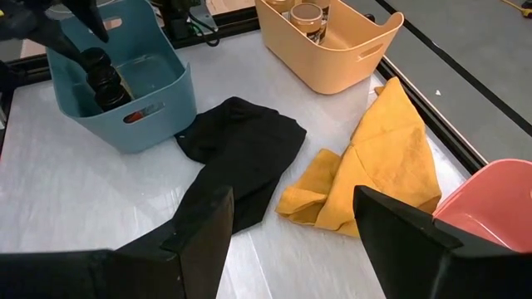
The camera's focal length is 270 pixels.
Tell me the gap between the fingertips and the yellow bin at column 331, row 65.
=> 382 millimeters
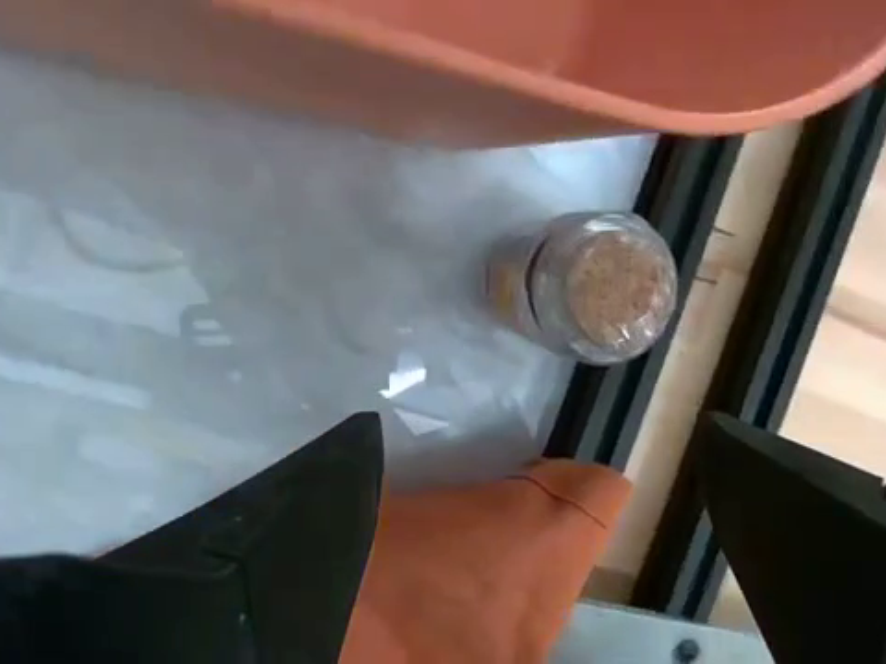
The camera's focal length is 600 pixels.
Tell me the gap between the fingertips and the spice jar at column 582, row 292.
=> 49 millimeters
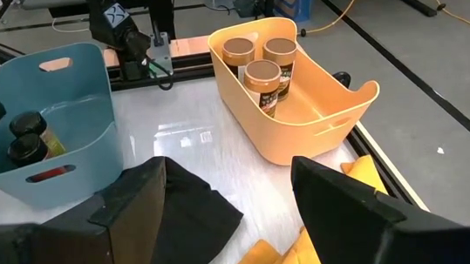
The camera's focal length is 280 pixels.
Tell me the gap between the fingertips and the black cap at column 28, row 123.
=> 386 millimeters
